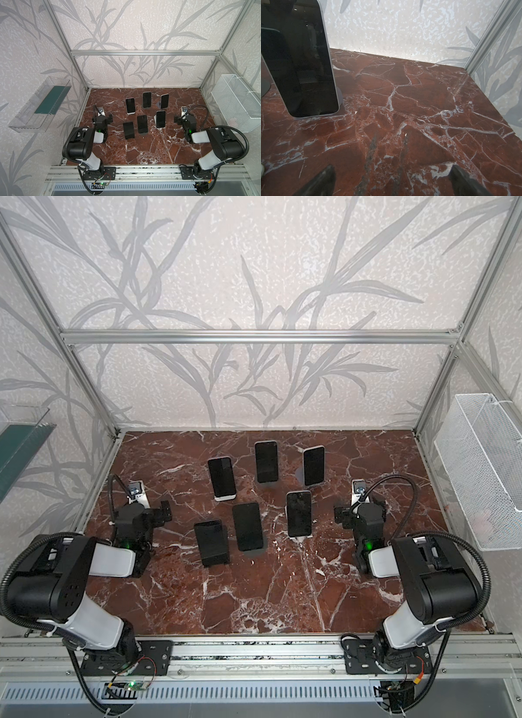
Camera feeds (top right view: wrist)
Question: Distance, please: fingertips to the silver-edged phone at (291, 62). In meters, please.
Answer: 0.164

